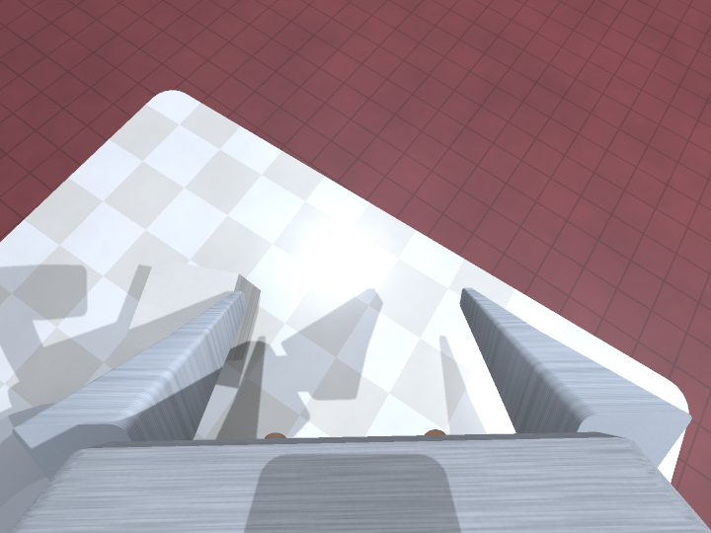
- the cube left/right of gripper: Left
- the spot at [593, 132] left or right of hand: Right
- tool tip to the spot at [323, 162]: 0.125 metres
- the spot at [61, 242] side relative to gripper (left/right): Left
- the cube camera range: 0.153 metres
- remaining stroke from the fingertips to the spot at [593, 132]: 0.139 metres
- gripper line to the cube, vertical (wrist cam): Down: 0.003 metres
